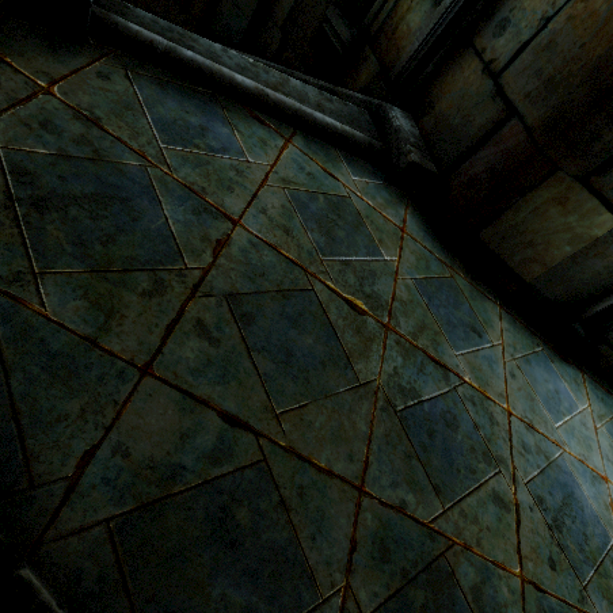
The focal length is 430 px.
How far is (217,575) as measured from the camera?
47.4 inches

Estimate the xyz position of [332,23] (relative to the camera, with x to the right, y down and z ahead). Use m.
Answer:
(0.22, -2.44, 4.11)

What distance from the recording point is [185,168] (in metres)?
2.12

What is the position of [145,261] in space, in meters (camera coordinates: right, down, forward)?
(-0.63, -0.17, 1.70)

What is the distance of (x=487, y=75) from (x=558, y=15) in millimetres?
451

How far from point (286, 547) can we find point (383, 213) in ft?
7.27

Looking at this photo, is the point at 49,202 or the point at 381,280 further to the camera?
the point at 381,280

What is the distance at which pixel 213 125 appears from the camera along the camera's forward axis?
96.1 inches

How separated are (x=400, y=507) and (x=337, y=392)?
54 cm

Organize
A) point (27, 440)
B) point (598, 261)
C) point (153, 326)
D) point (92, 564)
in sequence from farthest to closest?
point (598, 261) → point (153, 326) → point (27, 440) → point (92, 564)

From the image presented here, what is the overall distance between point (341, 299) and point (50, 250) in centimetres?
130

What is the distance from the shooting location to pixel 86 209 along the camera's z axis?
5.51 ft

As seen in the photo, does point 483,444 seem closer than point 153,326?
No

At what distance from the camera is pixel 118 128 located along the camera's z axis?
2.02m

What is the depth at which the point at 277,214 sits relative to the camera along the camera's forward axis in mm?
2326

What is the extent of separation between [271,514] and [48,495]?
68 centimetres

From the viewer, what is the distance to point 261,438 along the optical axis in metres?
1.54

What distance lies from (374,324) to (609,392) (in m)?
2.52

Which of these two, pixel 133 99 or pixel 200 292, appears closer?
pixel 200 292

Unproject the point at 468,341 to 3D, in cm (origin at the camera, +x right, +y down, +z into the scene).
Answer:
(101, 23, 272)

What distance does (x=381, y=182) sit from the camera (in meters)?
3.22

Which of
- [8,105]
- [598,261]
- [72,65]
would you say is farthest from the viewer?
[598,261]

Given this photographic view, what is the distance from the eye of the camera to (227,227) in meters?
2.06
